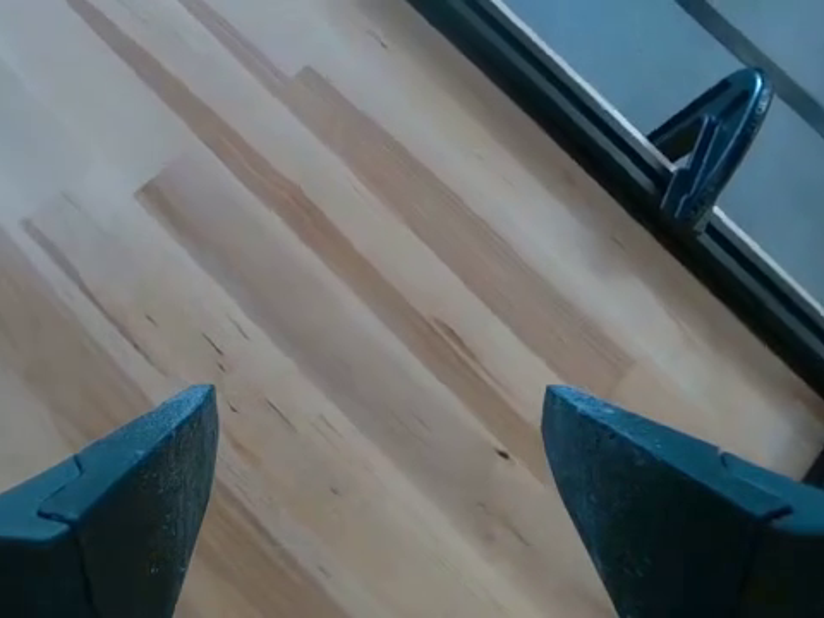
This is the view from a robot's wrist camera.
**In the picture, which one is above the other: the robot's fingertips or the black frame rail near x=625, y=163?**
The black frame rail near x=625, y=163

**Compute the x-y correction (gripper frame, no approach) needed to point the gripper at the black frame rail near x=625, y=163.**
13.7 cm to the right; 2.6 cm up

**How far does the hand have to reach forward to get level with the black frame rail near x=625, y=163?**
About 19.7 cm

